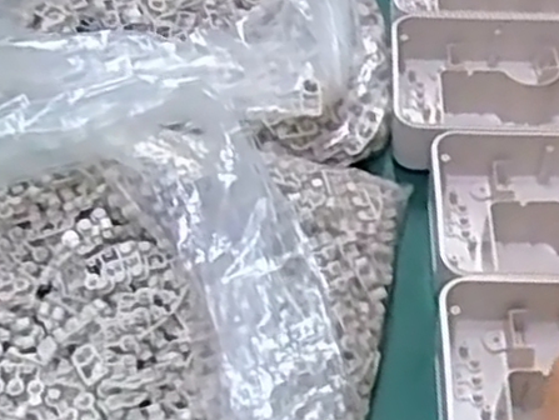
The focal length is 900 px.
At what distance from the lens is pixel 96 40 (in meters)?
0.47

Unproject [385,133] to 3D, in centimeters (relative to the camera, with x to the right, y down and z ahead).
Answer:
(6.3, -4.6, 52.7)

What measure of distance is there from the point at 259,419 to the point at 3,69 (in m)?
0.24

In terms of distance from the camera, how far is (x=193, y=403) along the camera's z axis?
0.40 metres

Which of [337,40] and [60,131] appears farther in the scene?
[337,40]

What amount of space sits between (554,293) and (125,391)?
20.7 cm

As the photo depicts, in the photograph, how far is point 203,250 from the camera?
40.3 cm

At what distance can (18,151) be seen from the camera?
0.40 meters

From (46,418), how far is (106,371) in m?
0.04

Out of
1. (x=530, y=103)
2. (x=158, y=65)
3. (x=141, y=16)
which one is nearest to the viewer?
(x=158, y=65)

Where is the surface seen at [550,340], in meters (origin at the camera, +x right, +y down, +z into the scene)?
(0.138, 0.067, 0.452)

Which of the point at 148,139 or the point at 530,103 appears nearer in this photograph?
the point at 148,139

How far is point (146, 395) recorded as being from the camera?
1.332ft

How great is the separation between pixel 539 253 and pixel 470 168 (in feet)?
0.20

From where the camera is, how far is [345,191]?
47.1cm

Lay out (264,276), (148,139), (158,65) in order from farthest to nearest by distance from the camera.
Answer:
1. (158,65)
2. (148,139)
3. (264,276)

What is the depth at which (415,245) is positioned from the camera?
50.0cm

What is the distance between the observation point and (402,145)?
0.51m

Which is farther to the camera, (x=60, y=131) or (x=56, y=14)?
(x=56, y=14)

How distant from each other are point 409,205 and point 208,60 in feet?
0.46

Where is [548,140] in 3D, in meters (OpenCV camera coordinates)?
(0.150, -0.039, 0.490)

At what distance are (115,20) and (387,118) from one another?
0.20 metres

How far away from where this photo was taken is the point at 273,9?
0.55 m
